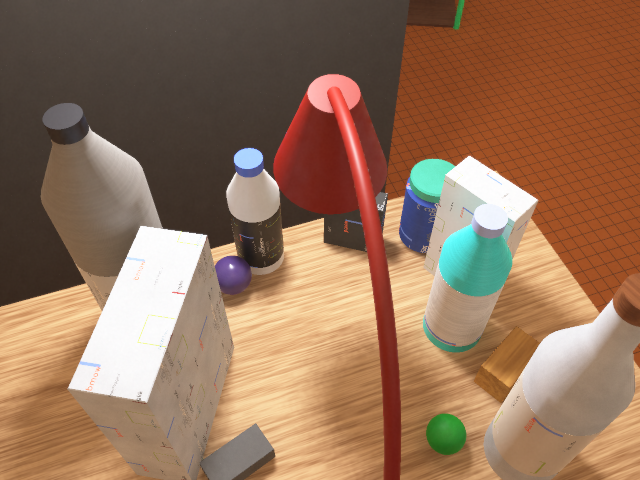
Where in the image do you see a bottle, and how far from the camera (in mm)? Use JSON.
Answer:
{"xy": [255, 213], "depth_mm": 658}

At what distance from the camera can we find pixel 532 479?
0.577 m

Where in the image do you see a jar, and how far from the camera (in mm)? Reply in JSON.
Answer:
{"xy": [422, 202], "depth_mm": 698}

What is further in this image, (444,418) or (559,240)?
(559,240)

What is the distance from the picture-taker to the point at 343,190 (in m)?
0.498

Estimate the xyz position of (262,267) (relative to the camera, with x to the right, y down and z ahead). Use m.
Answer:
(-0.070, 0.033, 0.740)

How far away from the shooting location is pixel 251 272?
28.60 inches

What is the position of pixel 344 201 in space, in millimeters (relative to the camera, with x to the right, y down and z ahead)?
(20, -32, 505)

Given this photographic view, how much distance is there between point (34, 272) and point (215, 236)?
0.359 metres

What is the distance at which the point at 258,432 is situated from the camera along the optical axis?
2.002ft

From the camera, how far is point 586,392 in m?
0.442

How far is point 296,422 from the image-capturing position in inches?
25.22

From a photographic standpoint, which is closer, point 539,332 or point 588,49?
point 539,332

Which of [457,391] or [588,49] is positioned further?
[588,49]

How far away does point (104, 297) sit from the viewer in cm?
59.9

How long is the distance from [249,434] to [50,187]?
11.86 inches

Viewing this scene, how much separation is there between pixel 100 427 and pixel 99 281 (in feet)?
0.454

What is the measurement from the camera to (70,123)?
1.515 feet

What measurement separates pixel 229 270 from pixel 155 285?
0.691ft
